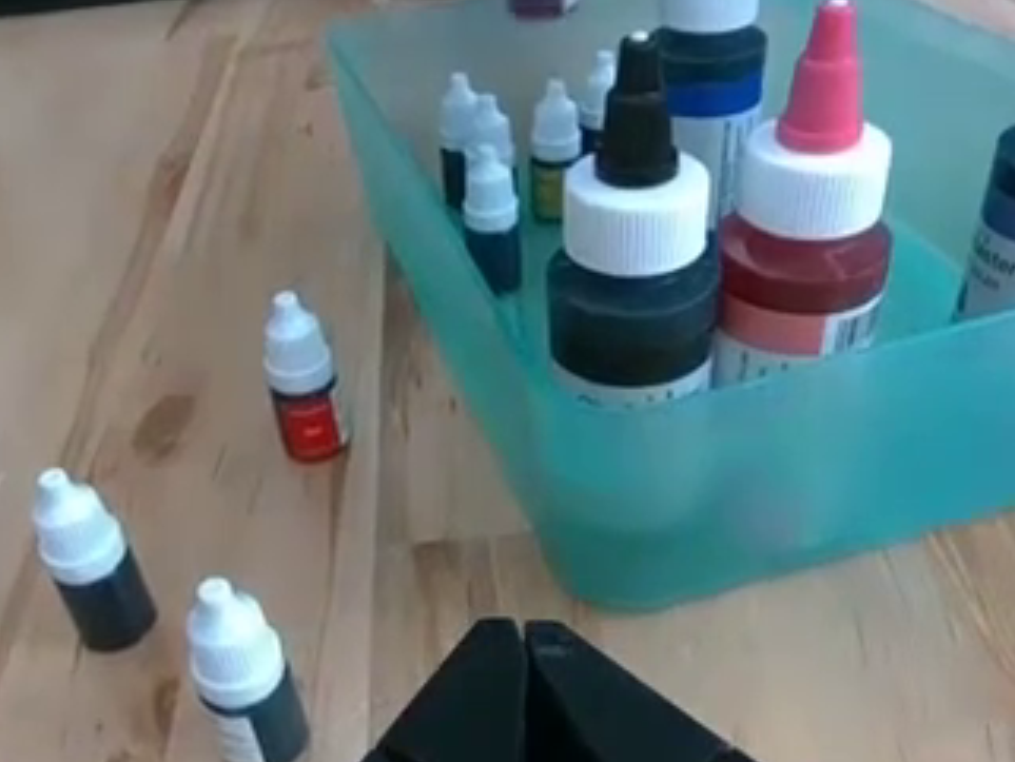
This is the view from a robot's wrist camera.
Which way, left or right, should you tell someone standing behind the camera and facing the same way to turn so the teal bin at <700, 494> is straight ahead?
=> Right
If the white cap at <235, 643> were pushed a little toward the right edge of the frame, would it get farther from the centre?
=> No
